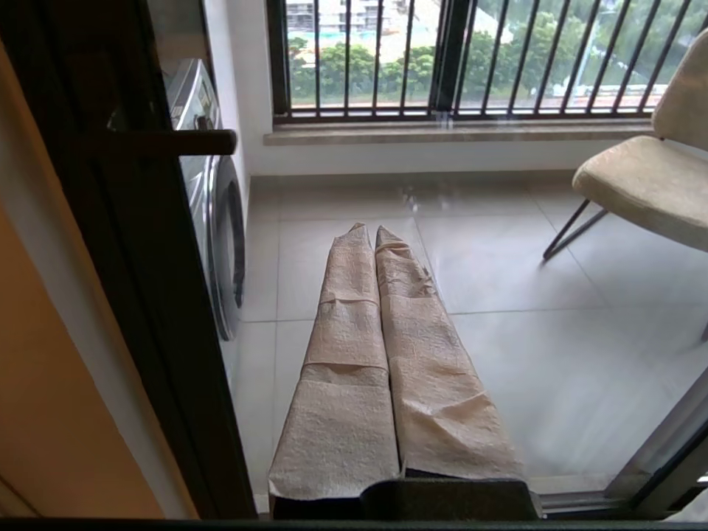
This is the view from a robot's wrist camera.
A string stretched from the dark door handle located at (183, 141) to the surface at (389, 85) would measure 1899 mm.
The depth of the dark door handle located at (183, 141) is 381 mm.
The surface at (285, 180) is more remote from the camera than the surface at (623, 498) by 1115 mm.
In this image, the depth of the surface at (93, 431) is roughly 593 mm.
Between the surface at (389, 85) and the surface at (65, 136), the one more in the foreground is the surface at (65, 136).
Looking at the surface at (235, 115) and the surface at (152, 200), what sits nearer the lens is the surface at (152, 200).
The vector from the surface at (65, 136) to the surface at (285, 180) has a length of 1844 mm.
The distance separating the surface at (235, 115) and the surface at (93, 431) is roughly 1563 mm.
